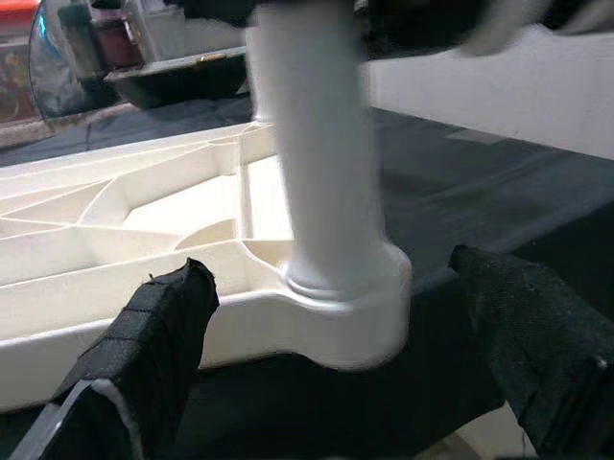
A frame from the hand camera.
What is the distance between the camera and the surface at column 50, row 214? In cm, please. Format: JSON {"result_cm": 28.2}
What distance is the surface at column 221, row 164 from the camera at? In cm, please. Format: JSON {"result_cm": 38.7}
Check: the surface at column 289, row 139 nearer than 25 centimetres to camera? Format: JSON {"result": true}
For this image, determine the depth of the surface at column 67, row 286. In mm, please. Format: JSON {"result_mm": 174}
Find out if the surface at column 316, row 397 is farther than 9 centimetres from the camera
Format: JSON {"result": true}
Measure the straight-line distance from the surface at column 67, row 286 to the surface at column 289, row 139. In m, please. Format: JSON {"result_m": 0.123}
